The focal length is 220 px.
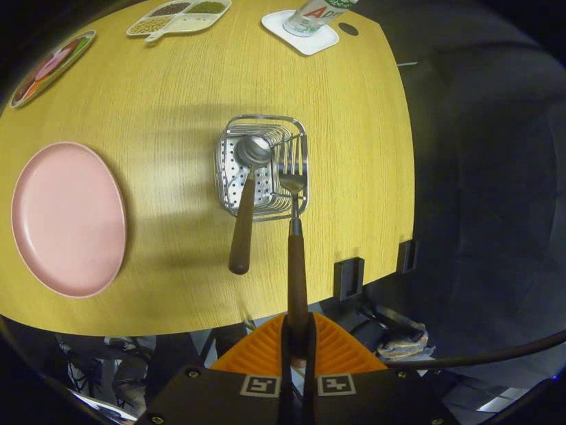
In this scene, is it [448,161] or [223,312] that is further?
[448,161]

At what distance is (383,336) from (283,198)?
3.803 feet

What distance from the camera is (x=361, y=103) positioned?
0.354m

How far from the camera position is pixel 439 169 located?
583mm

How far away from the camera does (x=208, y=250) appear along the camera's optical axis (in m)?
0.282

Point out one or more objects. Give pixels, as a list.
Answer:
- white coaster [300, 33]

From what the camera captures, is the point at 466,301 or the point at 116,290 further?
the point at 466,301

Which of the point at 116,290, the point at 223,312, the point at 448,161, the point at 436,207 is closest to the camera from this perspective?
the point at 116,290

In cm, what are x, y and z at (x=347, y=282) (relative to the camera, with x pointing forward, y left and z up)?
(36.4, -11.2, -14.0)

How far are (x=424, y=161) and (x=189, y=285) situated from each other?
2.503ft

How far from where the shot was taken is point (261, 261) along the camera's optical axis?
31.4 cm

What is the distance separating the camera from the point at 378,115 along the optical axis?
0.373 m

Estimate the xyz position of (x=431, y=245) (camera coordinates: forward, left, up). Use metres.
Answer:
(0.688, -0.541, -0.130)

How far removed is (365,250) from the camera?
0.391m

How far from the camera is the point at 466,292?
56.0 cm

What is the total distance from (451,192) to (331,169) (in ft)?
1.646

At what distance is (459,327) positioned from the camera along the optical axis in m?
0.578

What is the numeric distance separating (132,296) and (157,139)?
241 millimetres
